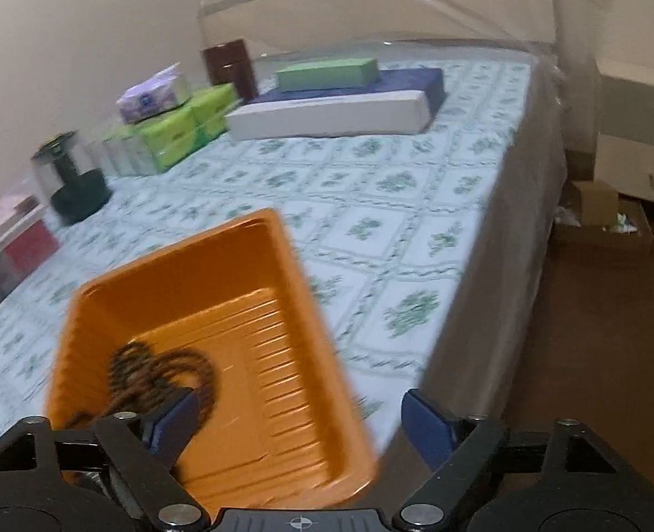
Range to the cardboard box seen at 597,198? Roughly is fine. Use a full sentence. In this image, the depth of the cardboard box seen at 597,198 is roughly 41in.
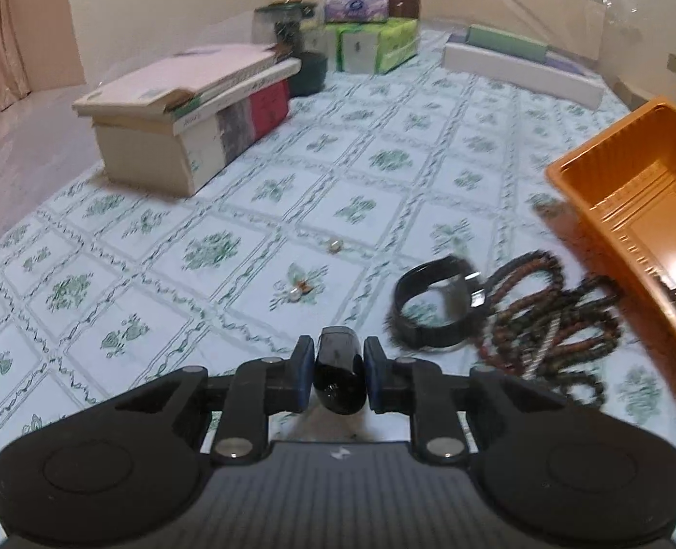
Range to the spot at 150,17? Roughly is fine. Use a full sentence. In this image, the depth of the spot at 150,17 is roughly 36in.
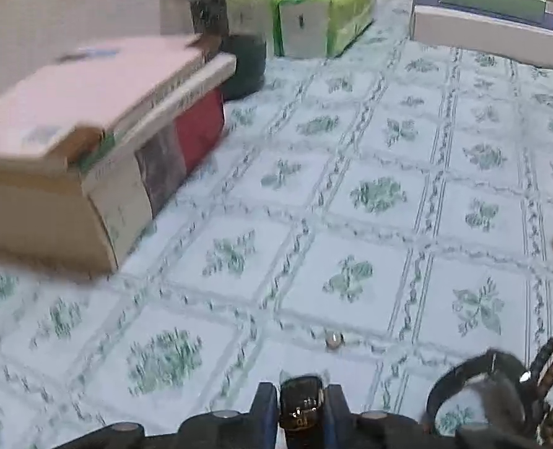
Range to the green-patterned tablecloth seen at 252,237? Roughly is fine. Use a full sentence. In this image, the depth of the green-patterned tablecloth seen at 252,237 is roughly 13in.
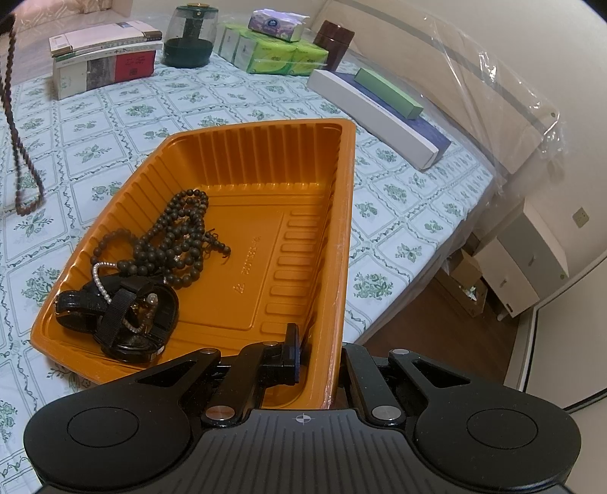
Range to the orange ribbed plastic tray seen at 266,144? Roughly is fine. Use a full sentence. In this image, the depth of the orange ribbed plastic tray seen at 266,144 is roughly 10in.
